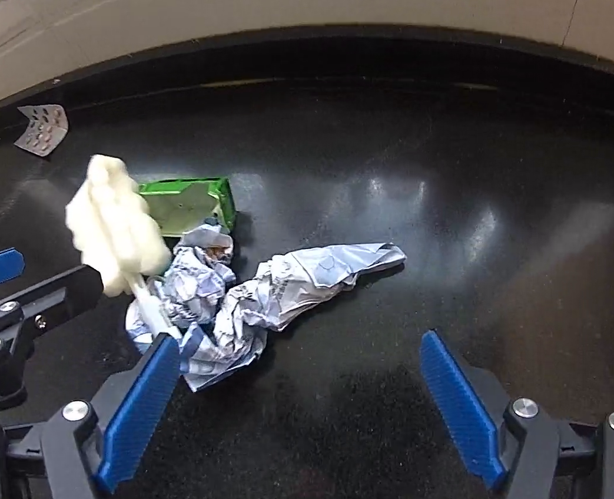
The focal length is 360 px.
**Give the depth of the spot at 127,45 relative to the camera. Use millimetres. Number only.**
261

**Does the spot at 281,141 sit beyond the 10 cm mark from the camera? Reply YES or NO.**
YES.

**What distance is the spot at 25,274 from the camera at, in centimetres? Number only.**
24.5

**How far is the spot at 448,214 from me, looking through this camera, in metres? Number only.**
0.201

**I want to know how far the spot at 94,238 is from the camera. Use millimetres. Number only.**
187

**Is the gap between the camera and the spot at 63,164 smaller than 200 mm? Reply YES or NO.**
NO.

